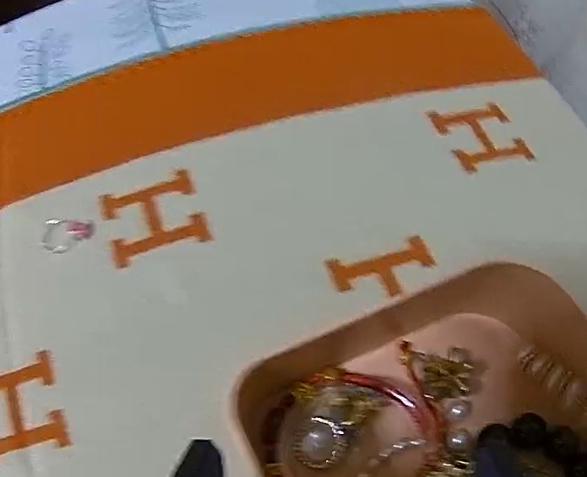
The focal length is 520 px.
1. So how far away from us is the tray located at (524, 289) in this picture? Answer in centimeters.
18.3
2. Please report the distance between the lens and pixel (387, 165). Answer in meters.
0.253
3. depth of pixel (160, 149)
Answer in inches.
10.2
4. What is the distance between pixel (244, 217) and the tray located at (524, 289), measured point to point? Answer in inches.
4.9
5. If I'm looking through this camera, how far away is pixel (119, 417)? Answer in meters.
0.191
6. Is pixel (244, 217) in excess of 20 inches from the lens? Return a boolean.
False
